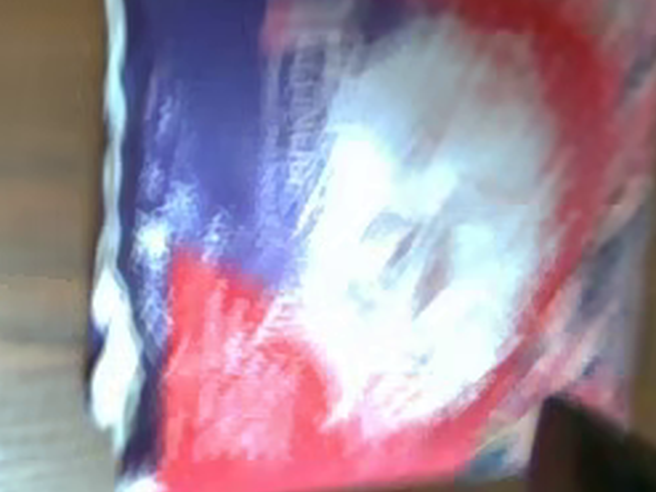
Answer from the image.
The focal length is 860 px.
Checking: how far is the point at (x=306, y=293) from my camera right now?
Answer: 0.177 meters
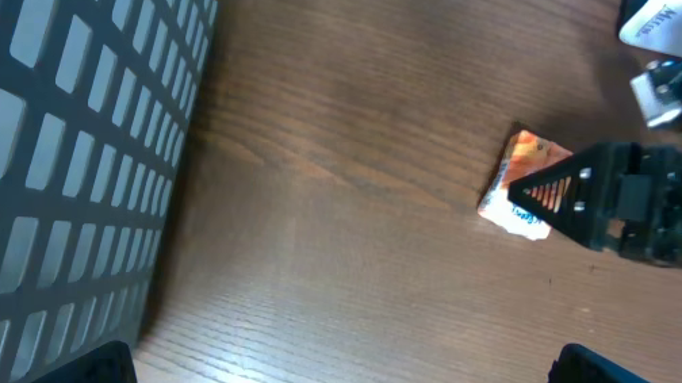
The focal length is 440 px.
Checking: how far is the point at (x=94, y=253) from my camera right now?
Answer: 0.213 meters
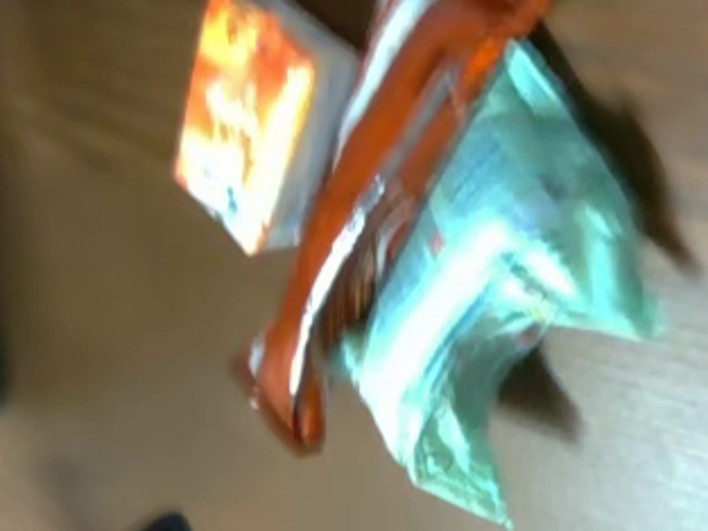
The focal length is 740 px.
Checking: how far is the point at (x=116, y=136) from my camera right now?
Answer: 0.341 meters
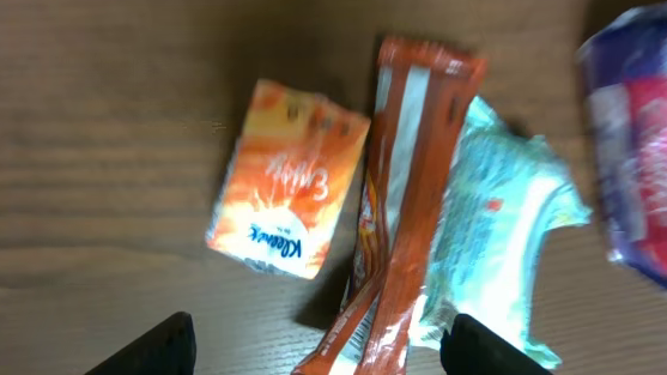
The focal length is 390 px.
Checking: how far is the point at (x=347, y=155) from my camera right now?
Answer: 0.168 meters
